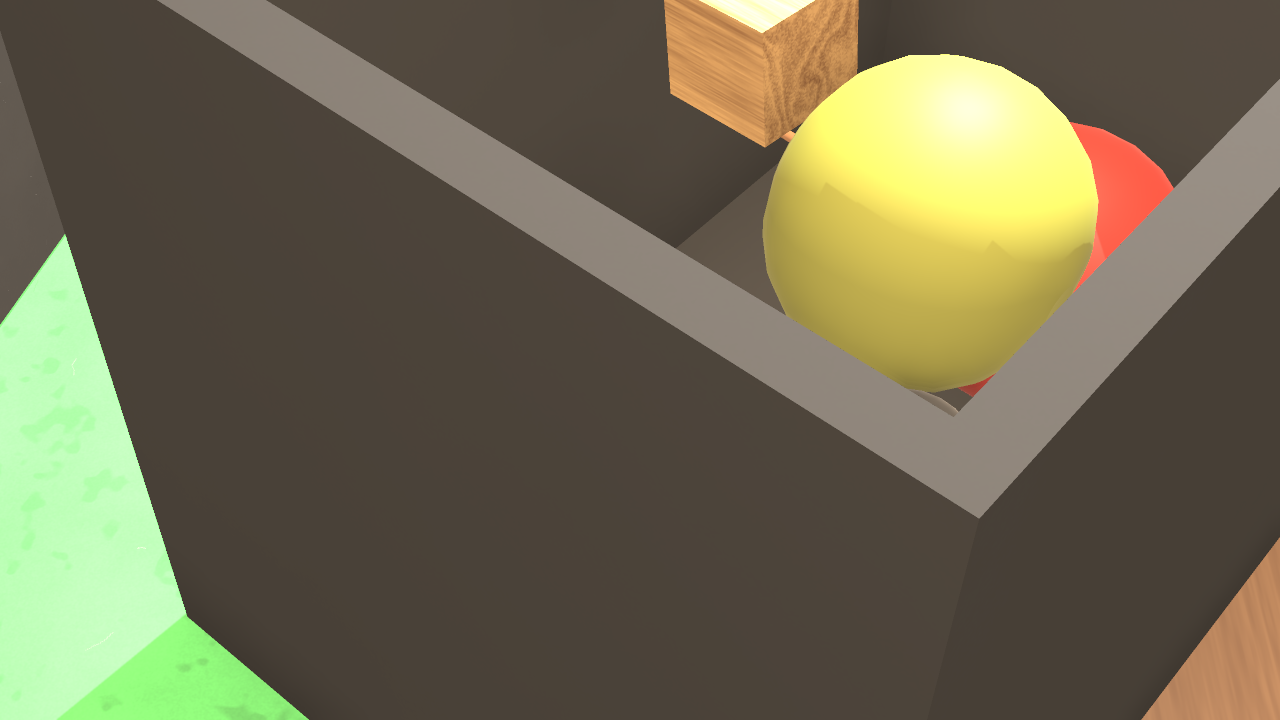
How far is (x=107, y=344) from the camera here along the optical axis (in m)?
0.376

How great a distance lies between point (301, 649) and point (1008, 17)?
0.289 metres

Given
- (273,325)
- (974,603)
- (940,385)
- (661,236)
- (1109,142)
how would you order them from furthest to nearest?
(661,236) > (1109,142) > (940,385) > (273,325) > (974,603)

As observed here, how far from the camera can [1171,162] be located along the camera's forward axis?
1.758 ft

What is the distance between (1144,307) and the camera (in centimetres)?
23.0

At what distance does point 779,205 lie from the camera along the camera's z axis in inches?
15.42

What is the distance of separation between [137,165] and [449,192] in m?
0.091

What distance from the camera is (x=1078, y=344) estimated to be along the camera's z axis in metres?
0.225

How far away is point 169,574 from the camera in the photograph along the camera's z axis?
46.7cm

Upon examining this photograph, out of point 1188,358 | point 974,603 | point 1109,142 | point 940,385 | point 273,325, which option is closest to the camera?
point 974,603

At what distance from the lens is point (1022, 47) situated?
1.799 ft

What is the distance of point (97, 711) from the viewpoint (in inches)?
17.31

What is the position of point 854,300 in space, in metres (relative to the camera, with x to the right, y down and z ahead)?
(0.045, -0.013, 0.379)

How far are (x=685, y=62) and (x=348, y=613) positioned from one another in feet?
0.472

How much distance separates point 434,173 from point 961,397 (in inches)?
11.33

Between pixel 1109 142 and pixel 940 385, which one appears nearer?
pixel 940 385

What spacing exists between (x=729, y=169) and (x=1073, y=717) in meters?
0.241

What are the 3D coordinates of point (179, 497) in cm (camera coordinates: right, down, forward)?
(-10.4, 3.1, 40.3)

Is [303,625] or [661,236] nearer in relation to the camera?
[303,625]

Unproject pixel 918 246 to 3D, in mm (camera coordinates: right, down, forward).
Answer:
(58, -23, 369)

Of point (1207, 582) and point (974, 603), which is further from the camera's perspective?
point (1207, 582)

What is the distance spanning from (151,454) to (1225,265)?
0.810 feet

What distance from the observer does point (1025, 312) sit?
380mm
